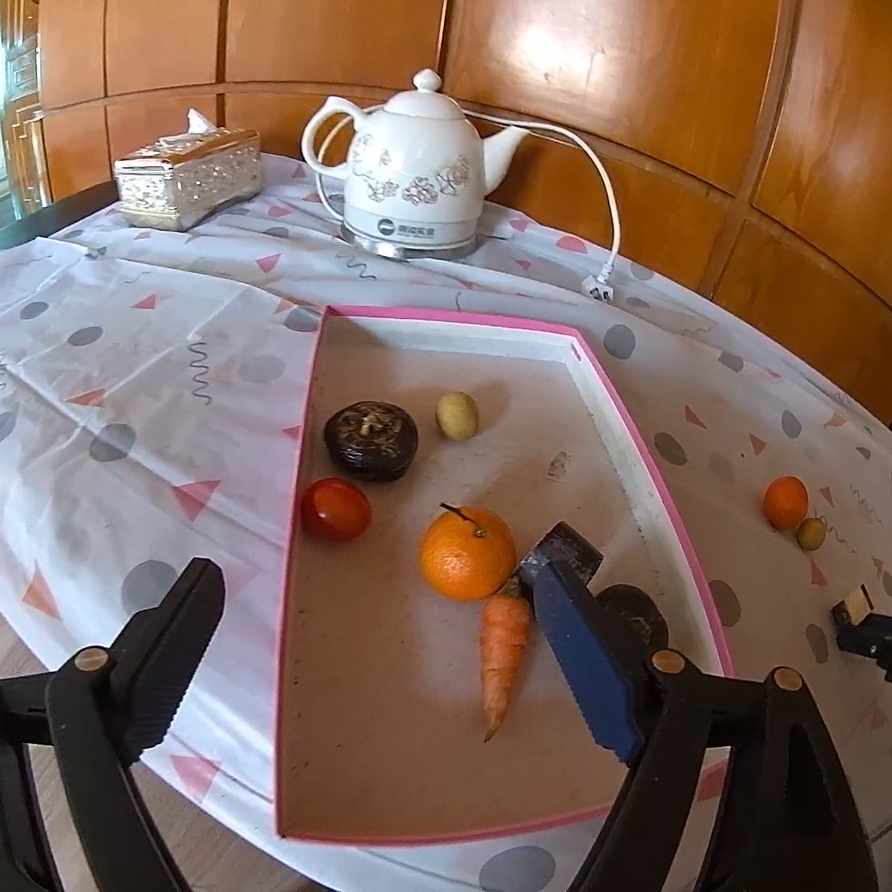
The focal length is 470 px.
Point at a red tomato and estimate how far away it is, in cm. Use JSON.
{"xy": [337, 511], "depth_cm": 19.6}
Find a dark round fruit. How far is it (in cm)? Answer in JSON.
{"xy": [371, 439], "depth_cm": 22.6}
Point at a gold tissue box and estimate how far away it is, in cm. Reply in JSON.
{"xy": [178, 180], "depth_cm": 43.3}
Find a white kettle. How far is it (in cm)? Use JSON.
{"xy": [417, 173], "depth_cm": 38.4}
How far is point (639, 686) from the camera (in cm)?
6.3
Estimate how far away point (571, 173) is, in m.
0.445
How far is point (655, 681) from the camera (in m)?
0.064
